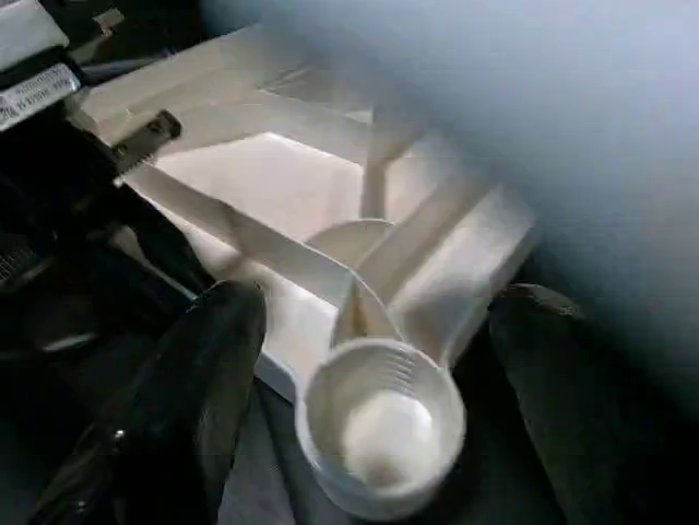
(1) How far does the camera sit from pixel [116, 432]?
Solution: It's 6.0 cm away.
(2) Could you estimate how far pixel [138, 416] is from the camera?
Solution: Estimated at 6.2 cm.
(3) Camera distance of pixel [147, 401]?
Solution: The camera is 6.4 cm from pixel [147, 401].
